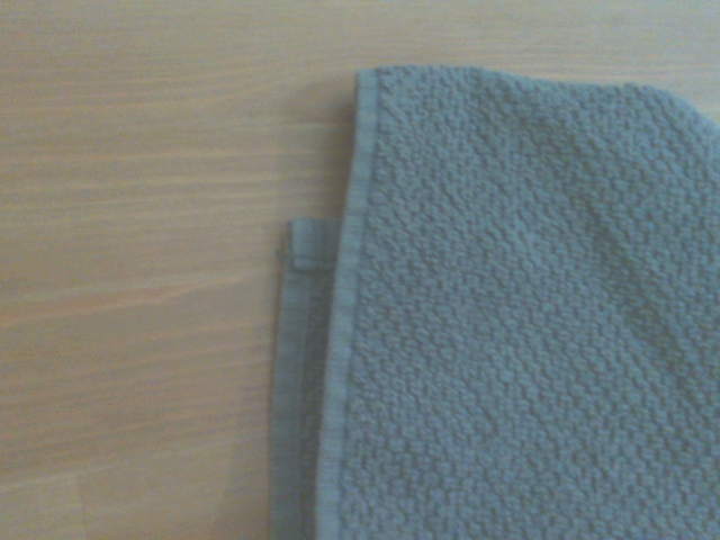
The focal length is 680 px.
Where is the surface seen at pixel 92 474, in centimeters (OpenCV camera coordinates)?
(-7.0, 5.2, 18.3)

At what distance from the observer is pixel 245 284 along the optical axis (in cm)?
20.5

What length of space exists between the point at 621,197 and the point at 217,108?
129mm

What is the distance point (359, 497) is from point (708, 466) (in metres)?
0.104

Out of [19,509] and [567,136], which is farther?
[567,136]

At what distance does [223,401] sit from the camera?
19.6 centimetres

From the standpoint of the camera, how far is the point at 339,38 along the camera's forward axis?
0.758ft

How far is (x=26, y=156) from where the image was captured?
7.74 inches

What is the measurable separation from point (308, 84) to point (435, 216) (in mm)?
64

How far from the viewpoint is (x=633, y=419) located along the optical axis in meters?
0.204

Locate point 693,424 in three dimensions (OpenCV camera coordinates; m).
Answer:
(0.100, 0.044, 0.205)

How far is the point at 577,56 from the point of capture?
0.836ft

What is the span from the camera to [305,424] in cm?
19.8

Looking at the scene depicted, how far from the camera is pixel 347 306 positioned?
0.194 metres

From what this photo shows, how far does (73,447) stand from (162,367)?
0.100 feet

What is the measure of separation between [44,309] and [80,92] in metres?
0.066

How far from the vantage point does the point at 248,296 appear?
8.05 inches

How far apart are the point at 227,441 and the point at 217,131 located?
9.5 centimetres

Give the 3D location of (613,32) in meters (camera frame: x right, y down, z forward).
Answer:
(0.098, -0.094, 0.261)
